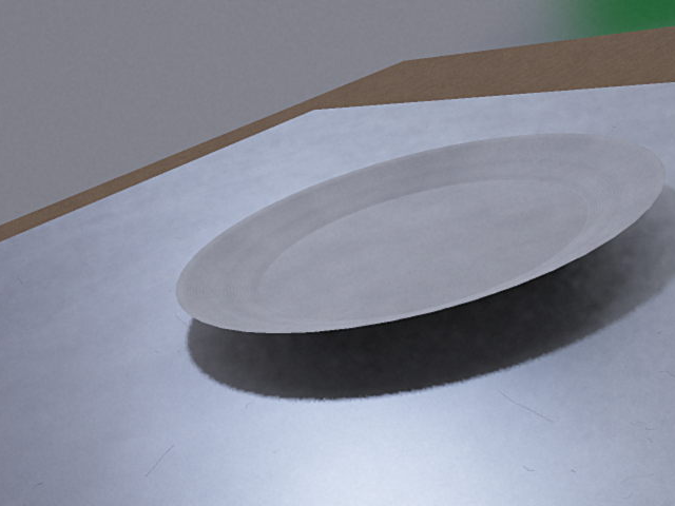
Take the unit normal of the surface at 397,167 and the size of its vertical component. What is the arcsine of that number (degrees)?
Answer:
66
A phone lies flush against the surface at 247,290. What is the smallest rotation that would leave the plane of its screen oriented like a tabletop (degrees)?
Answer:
21
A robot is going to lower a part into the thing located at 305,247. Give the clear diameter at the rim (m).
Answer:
0.218
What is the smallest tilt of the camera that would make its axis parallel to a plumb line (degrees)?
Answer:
71
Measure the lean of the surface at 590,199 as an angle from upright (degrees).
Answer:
70
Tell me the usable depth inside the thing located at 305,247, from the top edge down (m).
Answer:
0.014
